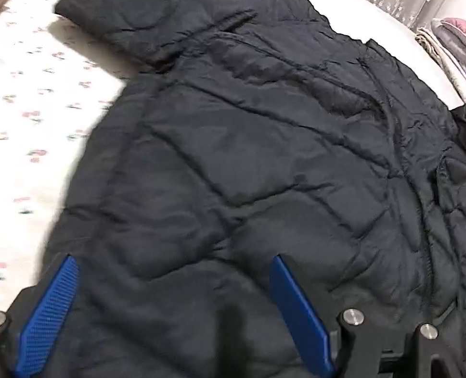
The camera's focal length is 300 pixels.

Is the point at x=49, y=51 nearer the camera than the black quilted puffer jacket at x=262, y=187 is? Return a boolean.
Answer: False
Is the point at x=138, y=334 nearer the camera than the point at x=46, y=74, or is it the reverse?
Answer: The point at x=138, y=334.
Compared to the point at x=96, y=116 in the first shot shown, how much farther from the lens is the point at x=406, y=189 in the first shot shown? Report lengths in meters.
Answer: 0.044 m.
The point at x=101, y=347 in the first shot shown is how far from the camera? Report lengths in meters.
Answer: 0.104 m.
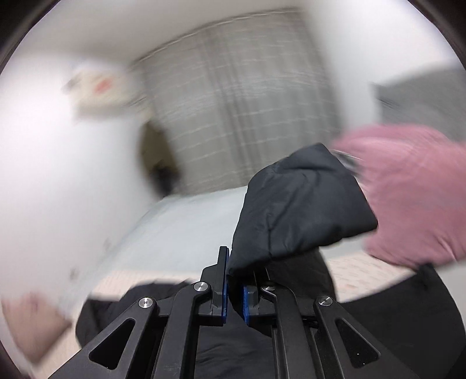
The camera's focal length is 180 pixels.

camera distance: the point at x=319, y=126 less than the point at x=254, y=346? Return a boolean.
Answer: False
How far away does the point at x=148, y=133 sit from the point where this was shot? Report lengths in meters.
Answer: 2.029 m.
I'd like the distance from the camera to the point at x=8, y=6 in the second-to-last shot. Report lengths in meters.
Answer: 0.233 m.
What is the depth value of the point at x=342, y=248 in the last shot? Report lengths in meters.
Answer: 0.472 m.
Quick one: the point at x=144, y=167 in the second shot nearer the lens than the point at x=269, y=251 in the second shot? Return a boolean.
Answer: False
